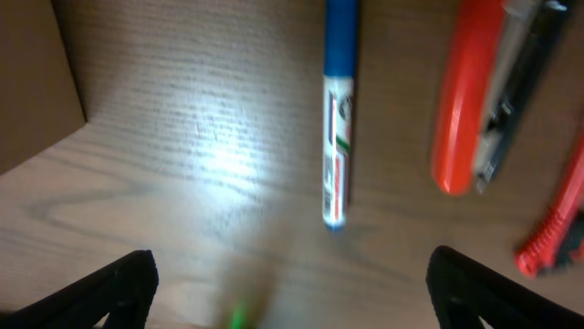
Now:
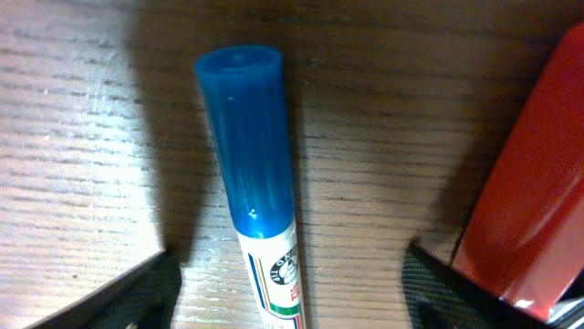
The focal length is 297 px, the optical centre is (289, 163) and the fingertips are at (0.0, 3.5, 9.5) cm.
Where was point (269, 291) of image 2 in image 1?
[336, 123]
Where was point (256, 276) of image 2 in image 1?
[331, 110]
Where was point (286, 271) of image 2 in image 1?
[347, 110]
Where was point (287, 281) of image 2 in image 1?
[346, 119]
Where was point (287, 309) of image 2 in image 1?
[342, 143]
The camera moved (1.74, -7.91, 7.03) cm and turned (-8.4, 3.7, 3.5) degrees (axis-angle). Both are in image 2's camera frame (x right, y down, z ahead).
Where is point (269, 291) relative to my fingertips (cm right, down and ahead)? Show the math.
In image 1: (336, 123)
Lens distortion: small
With the camera's turn undone = (336, 123) rotated by (8.4, -3.7, -3.5) degrees = (314, 76)
Disparity in y = 76 - 291 = -215 px
Pixels from centre = 76 - 163 = -87 px
Depth = (focal length × move down - pixels from centre × move ahead) / disparity = (297 × (-7.91) - (-87) × 7.03) / (-215) = (-2349.27 - (-611.61)) / (-215) = -1737.66 / (-215) = 8.1 cm
Right of the camera = (x - centre x) × depth / focal length = (269 - 289) × 8.1 / 297 = -0.5 cm
Down from the camera = (y - centre y) × depth / focal length = (291 - 163) × 8.1 / 297 = 3.5 cm
From the fingertips = (right, down, depth) - fingertips = (-0.5, 3.5, 8.1) - (0.0, 3.5, 9.5) = (-0.5, 0.0, -1.4) cm
Would closing now pinch that exact spot? yes
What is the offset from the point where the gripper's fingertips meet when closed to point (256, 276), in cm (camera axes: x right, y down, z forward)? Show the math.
In image 1: (331, 110)
Lens distortion: small
With the camera's turn undone = (331, 110) rotated by (8.4, -3.7, -3.5) degrees = (308, 62)
Disparity in y = 62 - 276 = -214 px
Pixels from centre = 62 - 163 = -101 px
Depth = (focal length × move down - pixels from centre × move ahead) / disparity = (297 × (-7.91) - (-101) × 7.03) / (-214) = (-2349.27 - (-710.03)) / (-214) = -1639.24 / (-214) = 7.7 cm
Right of the camera = (x - centre x) × depth / focal length = (256 - 289) × 7.7 / 297 = -0.9 cm
Down from the camera = (y - centre y) × depth / focal length = (276 - 163) × 7.7 / 297 = 2.9 cm
From the fingertips = (right, down, depth) - fingertips = (-0.9, 2.9, 7.7) - (0.0, 3.5, 9.5) = (-0.9, -0.6, -1.8) cm
Would closing now pinch that exact spot? maybe
